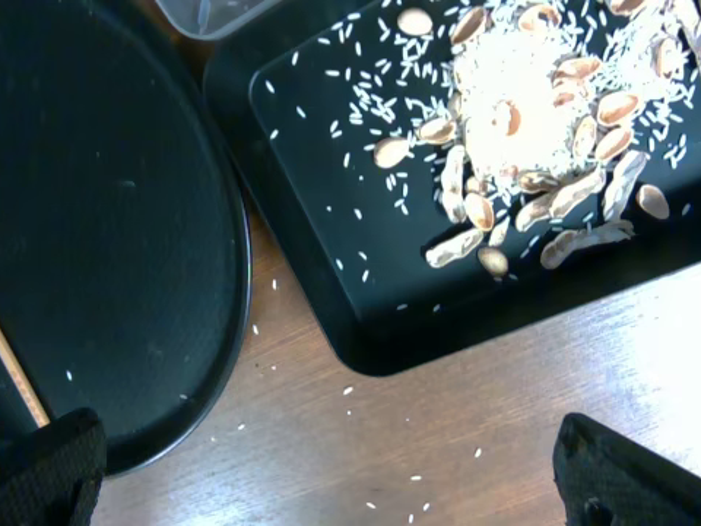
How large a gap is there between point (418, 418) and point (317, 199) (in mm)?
154

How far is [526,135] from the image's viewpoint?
0.817ft

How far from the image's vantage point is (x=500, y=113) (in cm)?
24.7

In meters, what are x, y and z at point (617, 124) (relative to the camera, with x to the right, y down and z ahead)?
(0.134, -0.070, 0.245)

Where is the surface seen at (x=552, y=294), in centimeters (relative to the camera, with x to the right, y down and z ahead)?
(10.8, 1.7, 25.8)

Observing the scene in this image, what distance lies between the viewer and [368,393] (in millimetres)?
306

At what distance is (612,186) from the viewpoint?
0.252 meters

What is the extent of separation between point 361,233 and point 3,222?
0.239m

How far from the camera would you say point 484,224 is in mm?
264

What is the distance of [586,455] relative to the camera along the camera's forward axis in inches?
3.37

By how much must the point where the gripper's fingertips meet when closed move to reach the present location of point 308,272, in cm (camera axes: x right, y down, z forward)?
(-1.9, -2.9, 17.5)

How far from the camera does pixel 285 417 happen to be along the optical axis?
1.047 feet

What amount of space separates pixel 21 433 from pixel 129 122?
0.257 m

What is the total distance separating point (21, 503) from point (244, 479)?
0.297 metres

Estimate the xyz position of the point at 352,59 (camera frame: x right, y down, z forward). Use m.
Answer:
(0.001, -0.109, 0.252)

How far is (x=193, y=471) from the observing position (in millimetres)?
342

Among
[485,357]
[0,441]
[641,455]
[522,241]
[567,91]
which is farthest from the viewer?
[0,441]

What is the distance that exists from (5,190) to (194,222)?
0.132m

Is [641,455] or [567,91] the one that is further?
[567,91]

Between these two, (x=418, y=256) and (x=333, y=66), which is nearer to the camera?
(x=333, y=66)

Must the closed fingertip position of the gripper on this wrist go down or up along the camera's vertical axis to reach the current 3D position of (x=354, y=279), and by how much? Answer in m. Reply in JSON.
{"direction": "up", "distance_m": 0.025}

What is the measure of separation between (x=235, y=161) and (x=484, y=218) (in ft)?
0.452

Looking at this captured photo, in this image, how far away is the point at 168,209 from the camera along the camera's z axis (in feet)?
0.934

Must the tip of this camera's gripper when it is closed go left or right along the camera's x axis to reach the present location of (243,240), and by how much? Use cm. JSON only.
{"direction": "left", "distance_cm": 5.8}

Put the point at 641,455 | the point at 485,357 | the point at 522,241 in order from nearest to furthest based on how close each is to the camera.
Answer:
1. the point at 641,455
2. the point at 522,241
3. the point at 485,357

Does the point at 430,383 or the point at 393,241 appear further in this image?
the point at 430,383

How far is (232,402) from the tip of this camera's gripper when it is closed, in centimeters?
24.6
